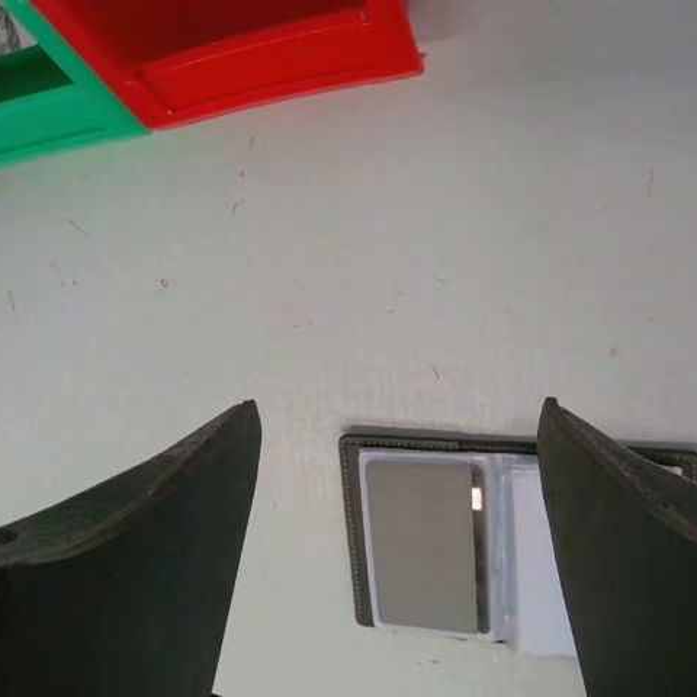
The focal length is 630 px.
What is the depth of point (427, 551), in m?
0.295
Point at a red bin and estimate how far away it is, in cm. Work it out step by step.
Location: (199, 58)
Endpoints: (89, 64), (421, 64)
Apparent span = 421 - 89 = 332 px
Real span: about 12.3 cm
Distance = focal length * real span / apparent span = 630 * 12.3 / 332 = 23.3 cm
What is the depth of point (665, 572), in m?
0.078
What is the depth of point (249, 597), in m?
0.347
